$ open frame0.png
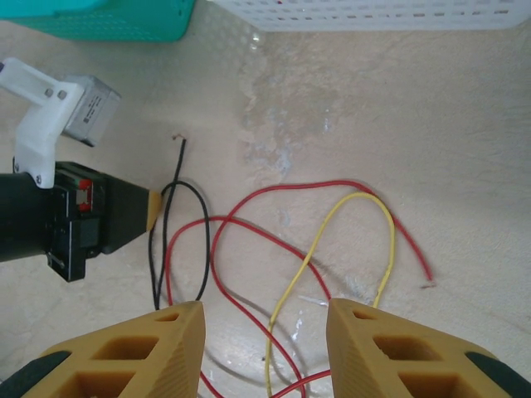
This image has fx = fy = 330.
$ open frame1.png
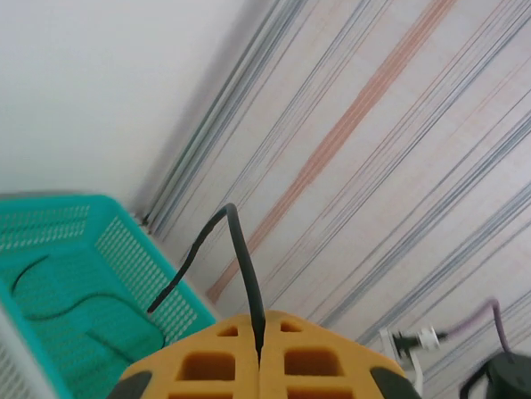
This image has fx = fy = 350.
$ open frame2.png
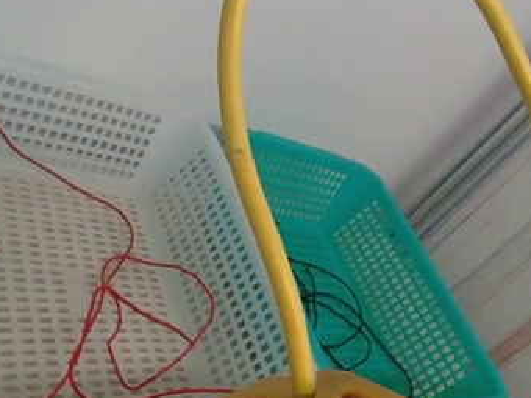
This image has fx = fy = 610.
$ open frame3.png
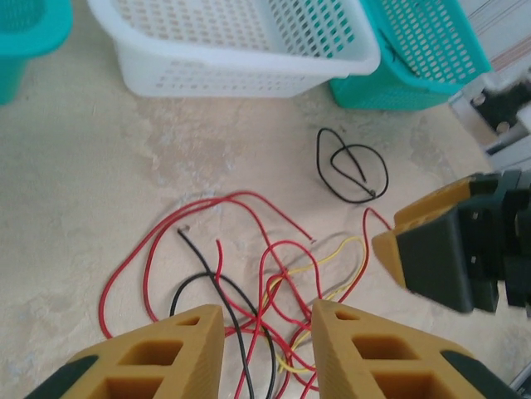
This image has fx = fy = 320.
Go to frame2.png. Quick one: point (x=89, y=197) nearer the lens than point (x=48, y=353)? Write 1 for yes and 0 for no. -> 0
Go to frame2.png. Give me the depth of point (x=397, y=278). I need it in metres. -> Around 0.745 m
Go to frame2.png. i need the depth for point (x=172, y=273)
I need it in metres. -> Around 0.600 m
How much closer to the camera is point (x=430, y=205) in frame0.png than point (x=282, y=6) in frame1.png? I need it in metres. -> 0.463 m
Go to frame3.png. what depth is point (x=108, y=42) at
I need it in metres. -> Around 0.298 m
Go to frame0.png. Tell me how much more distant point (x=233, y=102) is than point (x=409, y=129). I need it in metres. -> Around 0.064 m
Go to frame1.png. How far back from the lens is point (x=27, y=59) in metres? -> Around 0.465 m
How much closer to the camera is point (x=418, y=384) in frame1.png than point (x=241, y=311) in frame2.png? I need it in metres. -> 0.209 m
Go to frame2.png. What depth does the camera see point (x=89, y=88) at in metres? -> Around 0.578 m
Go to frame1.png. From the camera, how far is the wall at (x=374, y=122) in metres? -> Around 0.641 m
